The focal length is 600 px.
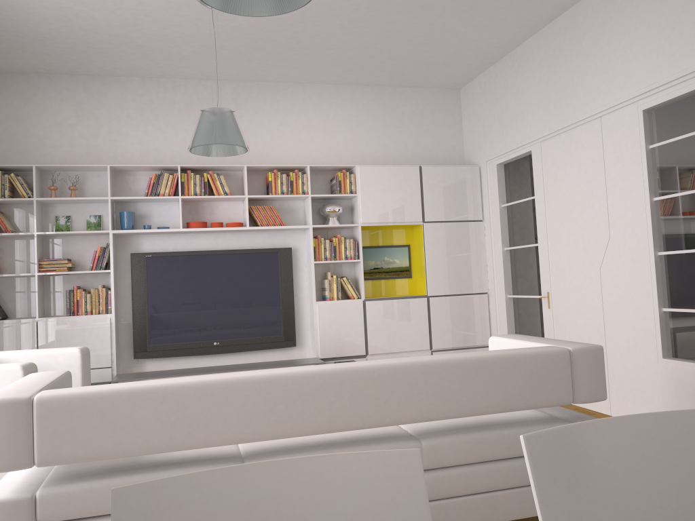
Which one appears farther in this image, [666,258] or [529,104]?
[529,104]

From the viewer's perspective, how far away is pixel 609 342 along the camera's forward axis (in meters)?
4.94

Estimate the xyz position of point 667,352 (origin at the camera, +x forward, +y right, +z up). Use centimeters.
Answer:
(440, 234, -76)

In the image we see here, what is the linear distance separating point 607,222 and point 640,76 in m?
1.15

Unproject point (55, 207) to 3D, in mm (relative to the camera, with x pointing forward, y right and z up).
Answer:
(6037, -2931, 401)

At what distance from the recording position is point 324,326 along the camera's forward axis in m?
6.35

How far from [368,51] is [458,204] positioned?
1996mm

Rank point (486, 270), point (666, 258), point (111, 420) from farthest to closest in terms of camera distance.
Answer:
point (486, 270)
point (666, 258)
point (111, 420)

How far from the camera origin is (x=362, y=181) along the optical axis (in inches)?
259

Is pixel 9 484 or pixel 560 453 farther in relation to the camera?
pixel 9 484

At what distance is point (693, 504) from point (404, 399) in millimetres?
1521

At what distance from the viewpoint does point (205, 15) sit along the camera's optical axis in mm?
5045

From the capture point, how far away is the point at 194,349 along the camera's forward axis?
6225mm

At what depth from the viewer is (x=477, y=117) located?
6.99 metres

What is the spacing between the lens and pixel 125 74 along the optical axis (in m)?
6.30

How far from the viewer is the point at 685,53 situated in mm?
4095

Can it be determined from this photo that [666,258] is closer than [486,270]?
Yes

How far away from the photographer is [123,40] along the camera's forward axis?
546cm

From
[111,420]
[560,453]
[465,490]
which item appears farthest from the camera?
[465,490]

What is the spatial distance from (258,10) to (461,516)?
7.37 feet

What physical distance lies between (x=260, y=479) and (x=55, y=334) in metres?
5.44

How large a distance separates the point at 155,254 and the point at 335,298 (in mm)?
1923

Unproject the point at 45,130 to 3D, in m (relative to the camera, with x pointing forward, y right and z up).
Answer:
(6.14, -3.09, 1.20)
